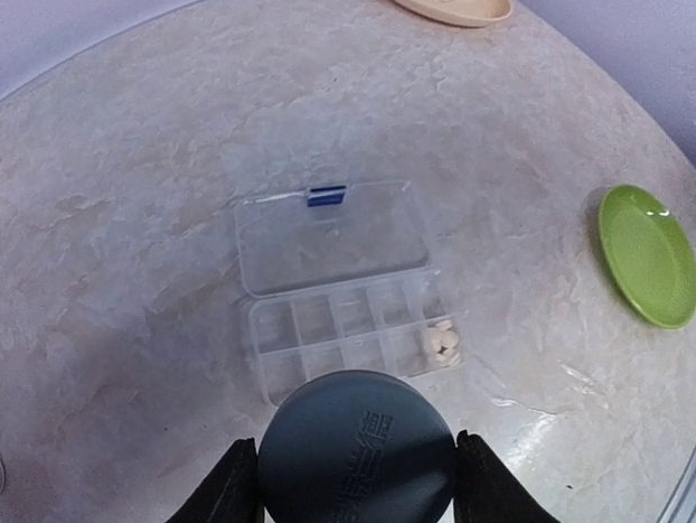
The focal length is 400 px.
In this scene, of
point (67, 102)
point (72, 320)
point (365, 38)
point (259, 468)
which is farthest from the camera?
point (365, 38)

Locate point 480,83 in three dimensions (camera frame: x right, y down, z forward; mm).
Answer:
(140, -189, 375)

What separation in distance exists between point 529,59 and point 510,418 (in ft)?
1.382

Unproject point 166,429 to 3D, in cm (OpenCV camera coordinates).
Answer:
(-10.8, 9.9, 20.3)

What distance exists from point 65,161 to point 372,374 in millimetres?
317

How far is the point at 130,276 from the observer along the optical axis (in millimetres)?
238

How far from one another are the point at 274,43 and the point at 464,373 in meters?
0.348

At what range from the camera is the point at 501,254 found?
0.943 feet

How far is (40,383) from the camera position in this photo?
0.197m

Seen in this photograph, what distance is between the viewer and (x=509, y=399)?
0.791 ft

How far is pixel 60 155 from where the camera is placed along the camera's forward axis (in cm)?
26.8

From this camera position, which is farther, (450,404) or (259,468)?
(450,404)

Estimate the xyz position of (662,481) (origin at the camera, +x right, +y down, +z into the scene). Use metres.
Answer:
(0.268, 0.187, 0.224)

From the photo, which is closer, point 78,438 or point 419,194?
point 78,438

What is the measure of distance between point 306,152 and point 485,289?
170mm

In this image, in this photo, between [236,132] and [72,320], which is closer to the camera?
[72,320]

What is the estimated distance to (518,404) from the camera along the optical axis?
9.46 inches

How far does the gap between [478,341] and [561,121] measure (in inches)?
11.05

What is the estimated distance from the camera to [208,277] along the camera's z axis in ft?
0.811

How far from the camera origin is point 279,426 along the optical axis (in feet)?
0.289

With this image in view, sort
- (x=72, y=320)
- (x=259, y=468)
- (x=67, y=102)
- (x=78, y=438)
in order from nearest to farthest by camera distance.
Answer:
(x=259, y=468), (x=78, y=438), (x=72, y=320), (x=67, y=102)

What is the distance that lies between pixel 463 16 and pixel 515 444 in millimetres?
445

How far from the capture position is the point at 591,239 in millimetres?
311
